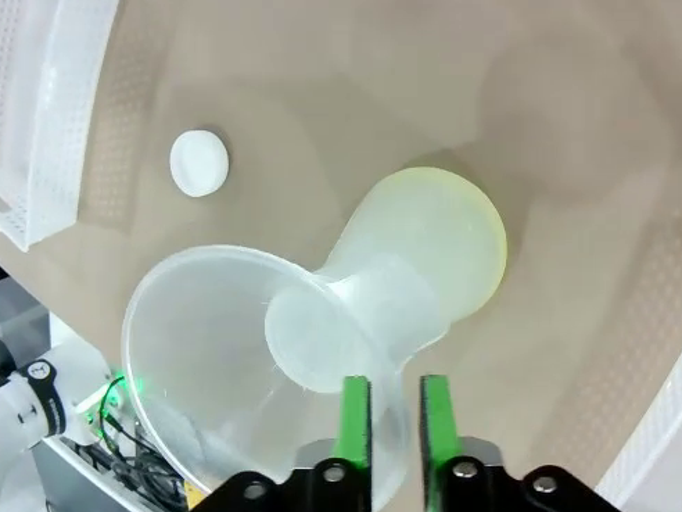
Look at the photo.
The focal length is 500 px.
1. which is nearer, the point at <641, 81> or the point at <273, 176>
The point at <641, 81>
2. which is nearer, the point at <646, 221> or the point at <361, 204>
The point at <646, 221>
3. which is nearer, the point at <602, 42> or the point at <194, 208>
The point at <602, 42>
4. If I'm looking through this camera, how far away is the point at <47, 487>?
0.950 m
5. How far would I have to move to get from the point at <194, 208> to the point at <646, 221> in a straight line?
0.348 m
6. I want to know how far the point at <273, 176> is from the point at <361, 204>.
0.078 m
